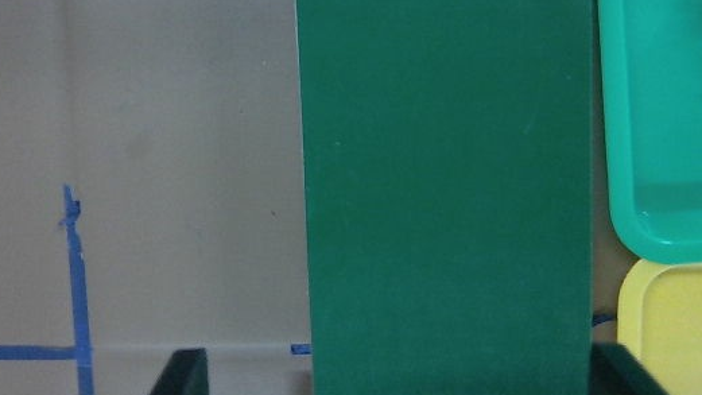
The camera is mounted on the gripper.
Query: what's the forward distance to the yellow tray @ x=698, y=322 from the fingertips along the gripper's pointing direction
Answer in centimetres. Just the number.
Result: 22.9
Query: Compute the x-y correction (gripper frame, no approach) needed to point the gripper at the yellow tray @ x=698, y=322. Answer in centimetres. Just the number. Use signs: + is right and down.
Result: 21.0, 8.3
